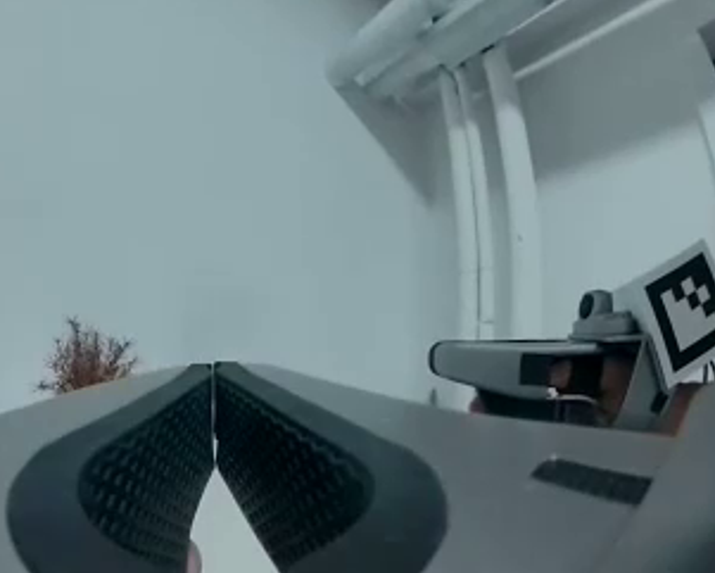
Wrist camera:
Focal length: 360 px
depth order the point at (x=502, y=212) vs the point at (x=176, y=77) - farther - The point at (x=502, y=212).
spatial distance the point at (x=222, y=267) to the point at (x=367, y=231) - 578 mm.
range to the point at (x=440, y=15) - 1122 mm.
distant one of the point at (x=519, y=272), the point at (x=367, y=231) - The point at (x=367, y=231).
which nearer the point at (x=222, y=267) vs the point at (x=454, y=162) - The point at (x=222, y=267).
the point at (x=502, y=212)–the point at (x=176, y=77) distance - 1118 mm.
